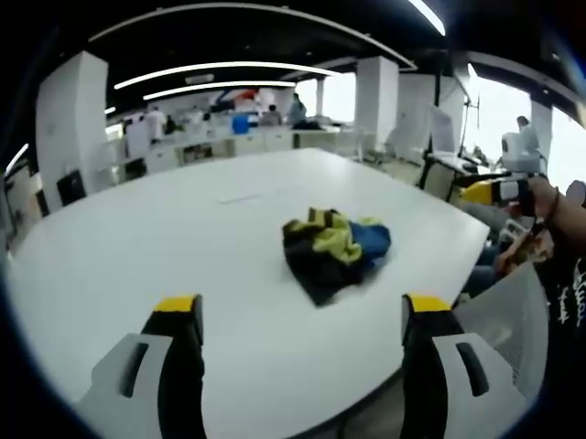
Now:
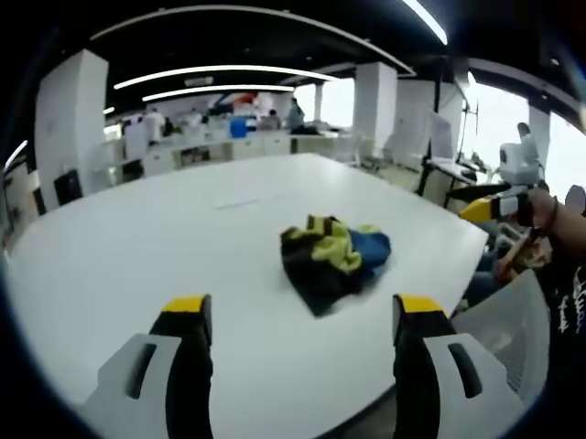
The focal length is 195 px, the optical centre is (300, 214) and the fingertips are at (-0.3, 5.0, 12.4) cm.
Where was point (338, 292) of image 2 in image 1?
[339, 282]
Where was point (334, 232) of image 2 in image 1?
[335, 224]
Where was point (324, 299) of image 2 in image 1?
[325, 289]
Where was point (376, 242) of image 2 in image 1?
[377, 234]
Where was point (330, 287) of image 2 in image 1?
[332, 278]
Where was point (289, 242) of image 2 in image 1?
[291, 235]
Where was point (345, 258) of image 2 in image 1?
[346, 249]
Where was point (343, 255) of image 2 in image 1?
[344, 247]
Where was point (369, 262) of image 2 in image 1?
[369, 254]
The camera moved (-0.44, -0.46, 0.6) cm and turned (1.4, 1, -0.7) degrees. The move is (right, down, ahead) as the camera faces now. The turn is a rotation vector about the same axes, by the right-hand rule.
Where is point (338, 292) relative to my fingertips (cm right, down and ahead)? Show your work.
Same point in image 1: (339, 282)
Lens distortion: small
Corrected for the turn = (339, 282) rotated by (-1.4, -1, 0.7) degrees = (335, 288)
Disparity in y = 288 - 292 = -4 px, too small to triangulate
Estimated depth ≈ 27.2 cm
Right of the camera ≈ 5.7 cm
Down from the camera ≈ 11.6 cm
From the fingertips = (right, down, depth) - fingertips = (5.7, 11.6, 27.2) - (-0.3, 5.0, 12.4) = (6.0, 6.6, 14.8) cm
Between the fingers? no
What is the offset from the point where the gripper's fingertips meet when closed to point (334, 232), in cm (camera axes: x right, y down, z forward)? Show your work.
Same point in image 1: (335, 224)
Lens distortion: small
Corrected for the turn = (335, 224) rotated by (-1.4, -1, 0.7) degrees = (331, 229)
Disparity in x = 331 - 334 = -3 px, too small to triangulate
Estimated depth ≈ 33.7 cm
Right of the camera = (x - centre x) × depth / focal length = (334 - 300) × 33.7 / 195 = 5.9 cm
Down from the camera = (y - centre y) × depth / focal length = (232 - 214) × 33.7 / 195 = 3.1 cm
From the fingertips = (right, down, depth) - fingertips = (5.9, 3.1, 33.7) - (-0.3, 5.0, 12.4) = (6.2, -1.9, 21.3) cm
Between the fingers? no
